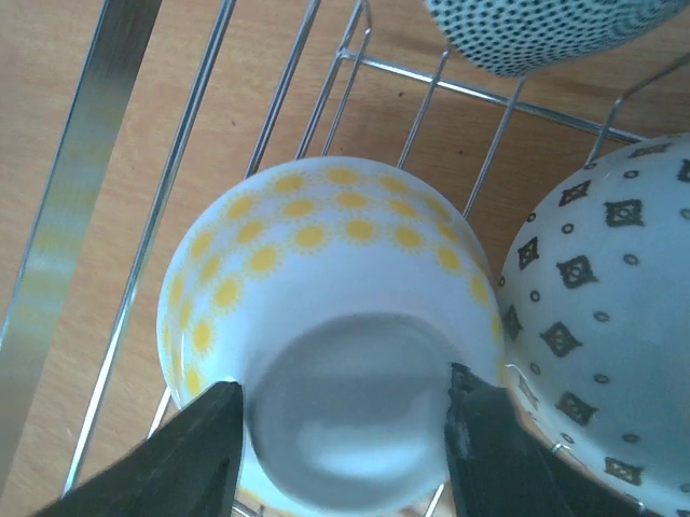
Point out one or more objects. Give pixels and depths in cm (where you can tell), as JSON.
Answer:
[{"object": "dotted bowl", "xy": [539, 32]}, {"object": "diamond-patterned bowl", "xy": [604, 323], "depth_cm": 10.1}]

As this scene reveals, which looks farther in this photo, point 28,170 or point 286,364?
point 28,170

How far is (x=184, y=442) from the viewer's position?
66 mm

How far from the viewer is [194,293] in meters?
0.11

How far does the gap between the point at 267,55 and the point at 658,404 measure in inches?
7.99

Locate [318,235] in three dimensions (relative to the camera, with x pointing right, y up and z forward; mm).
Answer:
(-5, 5, 100)

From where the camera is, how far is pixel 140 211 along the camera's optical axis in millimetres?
227

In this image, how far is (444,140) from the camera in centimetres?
18.1

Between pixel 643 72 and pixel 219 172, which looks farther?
pixel 219 172

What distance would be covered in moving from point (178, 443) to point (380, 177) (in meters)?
0.08

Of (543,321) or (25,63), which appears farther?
(25,63)

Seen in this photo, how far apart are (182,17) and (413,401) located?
0.752 ft

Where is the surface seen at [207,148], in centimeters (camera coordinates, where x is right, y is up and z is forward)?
(-6.8, 5.5, 21.6)

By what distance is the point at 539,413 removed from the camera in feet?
0.42

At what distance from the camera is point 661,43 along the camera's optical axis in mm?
158

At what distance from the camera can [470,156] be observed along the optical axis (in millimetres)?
178

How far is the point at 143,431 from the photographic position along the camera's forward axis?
0.741 feet

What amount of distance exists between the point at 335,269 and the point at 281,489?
4.7 centimetres
